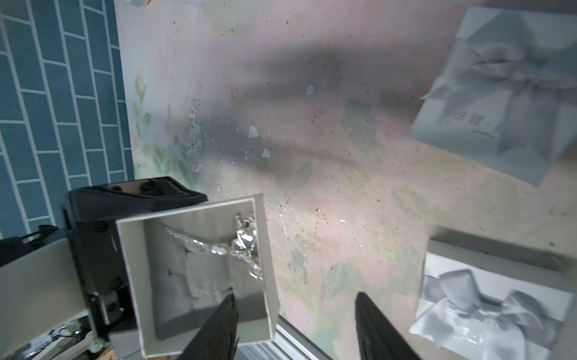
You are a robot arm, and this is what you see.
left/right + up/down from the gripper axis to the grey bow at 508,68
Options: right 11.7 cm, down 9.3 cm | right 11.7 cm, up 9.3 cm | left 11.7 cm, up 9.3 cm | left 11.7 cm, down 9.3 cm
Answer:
right 11.7 cm, up 9.3 cm
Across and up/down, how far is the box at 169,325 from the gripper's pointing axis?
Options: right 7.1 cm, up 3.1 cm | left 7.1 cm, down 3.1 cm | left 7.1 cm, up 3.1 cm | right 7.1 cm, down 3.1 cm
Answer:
left 7.1 cm, down 3.1 cm
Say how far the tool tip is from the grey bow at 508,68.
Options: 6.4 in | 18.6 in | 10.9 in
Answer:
6.4 in
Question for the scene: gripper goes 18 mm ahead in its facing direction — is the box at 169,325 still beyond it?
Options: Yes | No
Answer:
No
